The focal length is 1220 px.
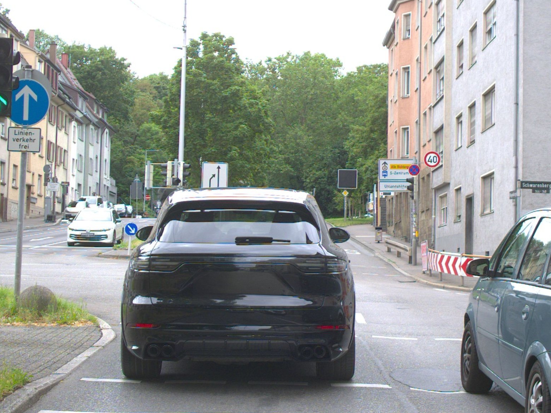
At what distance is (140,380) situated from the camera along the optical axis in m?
10.0

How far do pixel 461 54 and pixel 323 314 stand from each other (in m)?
39.1

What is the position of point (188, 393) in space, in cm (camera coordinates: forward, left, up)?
(974, 69, -148)

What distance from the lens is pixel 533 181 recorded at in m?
33.1

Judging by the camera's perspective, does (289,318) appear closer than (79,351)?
Yes

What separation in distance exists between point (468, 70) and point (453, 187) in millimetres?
5350

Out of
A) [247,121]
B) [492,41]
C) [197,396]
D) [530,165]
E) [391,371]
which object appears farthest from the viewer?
[247,121]

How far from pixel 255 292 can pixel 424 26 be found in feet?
175

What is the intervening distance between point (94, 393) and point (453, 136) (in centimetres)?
3859

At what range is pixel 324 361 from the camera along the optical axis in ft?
31.1

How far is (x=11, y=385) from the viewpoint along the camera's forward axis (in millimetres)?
8845

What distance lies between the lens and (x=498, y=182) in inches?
1546

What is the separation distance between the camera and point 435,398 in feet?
31.7

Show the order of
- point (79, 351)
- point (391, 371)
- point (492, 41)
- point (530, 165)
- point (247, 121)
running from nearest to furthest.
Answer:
point (391, 371)
point (79, 351)
point (530, 165)
point (492, 41)
point (247, 121)

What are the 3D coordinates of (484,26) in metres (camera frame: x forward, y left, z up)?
(42.24, -7.24, 6.20)

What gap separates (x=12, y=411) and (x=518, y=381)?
11.5 feet

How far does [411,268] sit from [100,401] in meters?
33.6

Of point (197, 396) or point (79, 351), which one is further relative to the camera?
point (79, 351)

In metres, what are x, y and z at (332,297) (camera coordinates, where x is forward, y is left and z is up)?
(9.41, -0.44, -0.70)

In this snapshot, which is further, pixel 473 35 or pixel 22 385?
pixel 473 35

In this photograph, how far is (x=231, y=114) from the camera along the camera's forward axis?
61.0 meters

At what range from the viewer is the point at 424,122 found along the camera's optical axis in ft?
198

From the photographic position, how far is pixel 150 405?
9184 mm
